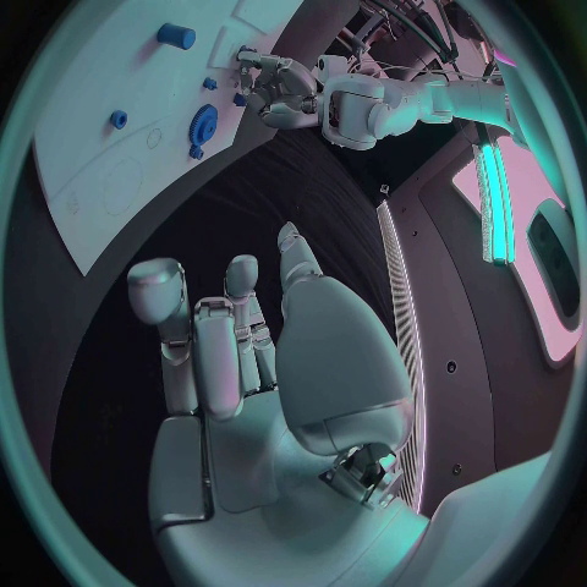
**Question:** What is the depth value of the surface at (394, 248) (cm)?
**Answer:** 192 centimeters

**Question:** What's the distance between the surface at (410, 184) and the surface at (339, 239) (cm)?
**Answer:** 192 centimeters

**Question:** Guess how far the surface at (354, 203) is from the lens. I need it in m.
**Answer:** 1.97 meters

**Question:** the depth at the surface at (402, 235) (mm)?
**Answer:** 1874 millimeters

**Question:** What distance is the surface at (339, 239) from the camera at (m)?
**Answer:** 1.42 meters

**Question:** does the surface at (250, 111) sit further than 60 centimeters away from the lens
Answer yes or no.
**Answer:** No

